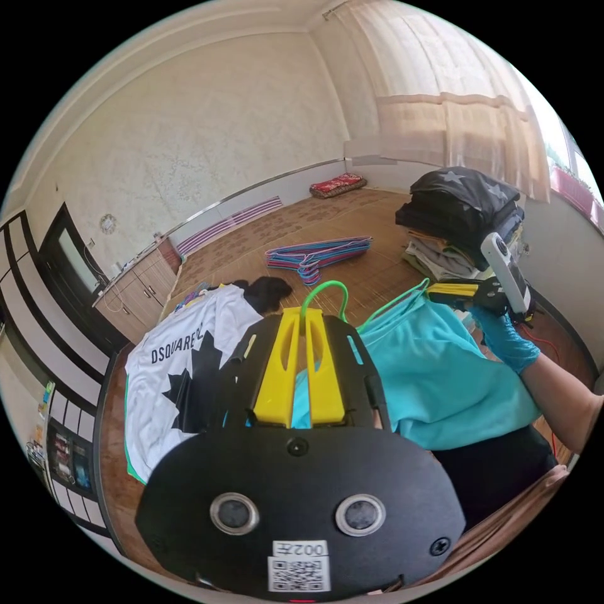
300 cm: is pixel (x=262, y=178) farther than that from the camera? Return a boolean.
False
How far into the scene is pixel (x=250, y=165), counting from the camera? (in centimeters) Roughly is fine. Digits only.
162
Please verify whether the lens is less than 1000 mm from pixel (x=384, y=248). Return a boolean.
True
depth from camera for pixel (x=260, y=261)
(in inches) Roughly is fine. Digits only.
41
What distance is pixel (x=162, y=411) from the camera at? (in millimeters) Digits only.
365
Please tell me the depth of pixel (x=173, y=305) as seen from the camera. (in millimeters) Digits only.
1043
